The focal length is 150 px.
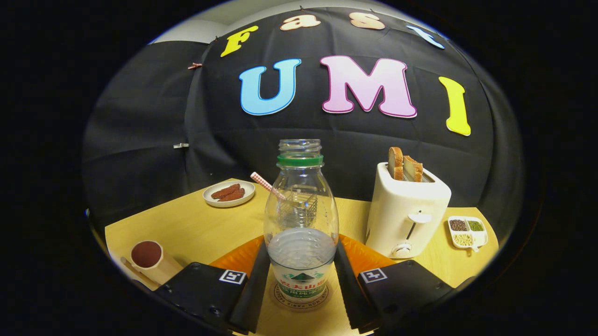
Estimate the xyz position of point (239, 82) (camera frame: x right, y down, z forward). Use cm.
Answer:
(-31.4, -52.7, 57.8)

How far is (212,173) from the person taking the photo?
2.733 feet

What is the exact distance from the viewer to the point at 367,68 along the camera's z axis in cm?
36.9

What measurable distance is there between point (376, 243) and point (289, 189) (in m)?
0.20

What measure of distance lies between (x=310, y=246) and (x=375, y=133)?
46.5 centimetres

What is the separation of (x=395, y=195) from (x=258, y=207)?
0.38 m

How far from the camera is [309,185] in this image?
0.324 feet

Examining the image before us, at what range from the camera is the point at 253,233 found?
30.3 centimetres

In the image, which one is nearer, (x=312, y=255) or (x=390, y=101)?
(x=312, y=255)

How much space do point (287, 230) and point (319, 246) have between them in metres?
0.03

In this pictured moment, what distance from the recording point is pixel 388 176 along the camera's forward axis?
21.7 centimetres

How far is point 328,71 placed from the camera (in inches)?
16.73

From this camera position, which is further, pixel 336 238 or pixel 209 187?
pixel 209 187

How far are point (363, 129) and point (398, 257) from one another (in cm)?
42.7

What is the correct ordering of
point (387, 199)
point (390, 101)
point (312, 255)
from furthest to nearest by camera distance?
1. point (390, 101)
2. point (387, 199)
3. point (312, 255)

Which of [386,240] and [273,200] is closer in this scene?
[273,200]

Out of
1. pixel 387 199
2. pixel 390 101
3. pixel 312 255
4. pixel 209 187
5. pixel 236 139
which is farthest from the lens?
pixel 236 139

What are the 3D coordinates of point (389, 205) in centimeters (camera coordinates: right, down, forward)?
(11.4, 4.8, 17.6)

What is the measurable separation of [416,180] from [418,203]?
0.07 m

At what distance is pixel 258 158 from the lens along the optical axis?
65.2cm

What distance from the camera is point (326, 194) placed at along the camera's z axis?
10.4 centimetres

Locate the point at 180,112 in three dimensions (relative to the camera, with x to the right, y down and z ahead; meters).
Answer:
(-0.827, -0.483, 0.698)

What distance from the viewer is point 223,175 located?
31.52 inches
